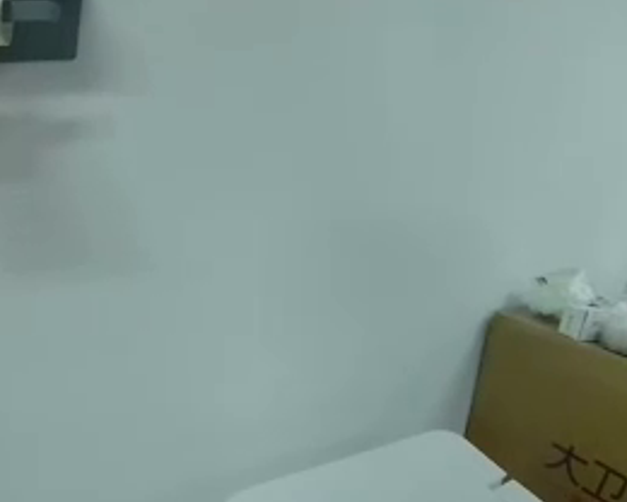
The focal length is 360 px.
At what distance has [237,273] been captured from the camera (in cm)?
47.0

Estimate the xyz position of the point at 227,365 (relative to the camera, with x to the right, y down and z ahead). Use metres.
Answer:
(-0.119, 0.154, 0.474)

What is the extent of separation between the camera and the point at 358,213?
1.797 ft

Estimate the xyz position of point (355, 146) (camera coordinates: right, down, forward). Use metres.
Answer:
(0.060, -0.153, 0.533)

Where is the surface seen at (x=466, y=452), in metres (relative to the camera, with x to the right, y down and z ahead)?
(0.242, 0.307, 0.480)

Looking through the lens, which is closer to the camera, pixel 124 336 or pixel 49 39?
pixel 49 39

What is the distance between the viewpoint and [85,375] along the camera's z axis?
1.266 feet

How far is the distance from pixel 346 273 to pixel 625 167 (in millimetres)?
1189

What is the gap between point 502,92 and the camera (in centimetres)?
67.6

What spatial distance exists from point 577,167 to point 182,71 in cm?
95.6

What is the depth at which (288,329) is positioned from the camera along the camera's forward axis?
51.3cm

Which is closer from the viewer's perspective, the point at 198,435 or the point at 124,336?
the point at 124,336

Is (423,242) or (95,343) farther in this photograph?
(423,242)

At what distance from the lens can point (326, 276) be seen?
0.534 m

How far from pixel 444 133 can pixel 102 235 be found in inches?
21.34

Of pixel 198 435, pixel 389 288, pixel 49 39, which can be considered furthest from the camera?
pixel 389 288

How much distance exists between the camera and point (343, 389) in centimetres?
57.4

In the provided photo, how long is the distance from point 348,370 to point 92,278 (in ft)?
1.316

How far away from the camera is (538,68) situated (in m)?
0.732

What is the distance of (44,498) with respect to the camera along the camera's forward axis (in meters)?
0.354

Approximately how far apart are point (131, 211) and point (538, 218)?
82.8 cm

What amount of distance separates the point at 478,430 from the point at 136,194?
833 mm

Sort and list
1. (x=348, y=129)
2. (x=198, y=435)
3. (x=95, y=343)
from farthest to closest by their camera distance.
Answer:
(x=348, y=129) → (x=198, y=435) → (x=95, y=343)
